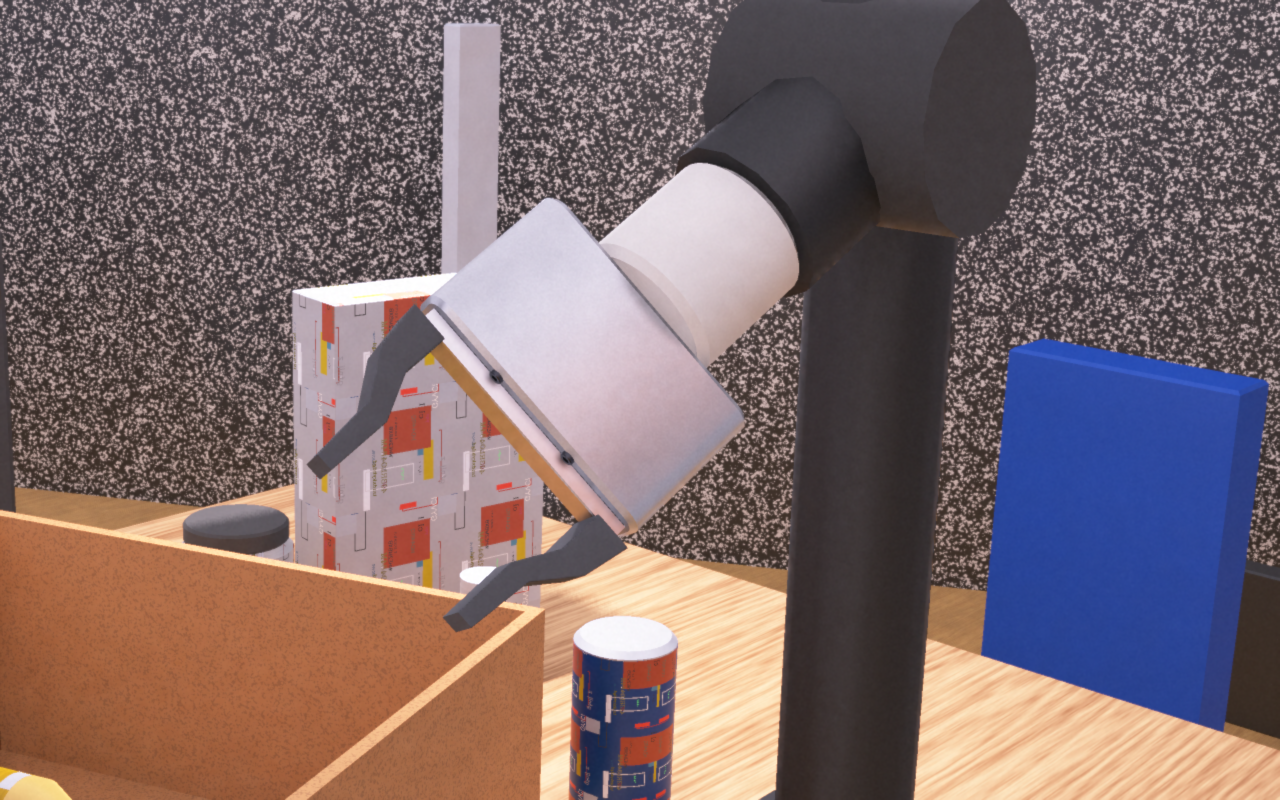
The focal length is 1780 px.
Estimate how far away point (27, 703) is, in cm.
117.9
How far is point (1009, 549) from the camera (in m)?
2.04
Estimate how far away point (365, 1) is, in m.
3.98
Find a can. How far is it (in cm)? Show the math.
Position in the image: (622, 710)
Edge pixels: (571, 707), (674, 710)
Apparent size = sqrt((674 - 571)**2 + (710 - 707)**2) = 103 px
Real size ~ 6.5 cm
Distance from the camera = focal length * real size / apparent size = 1780 * 6.5 / 103 = 112.3 cm
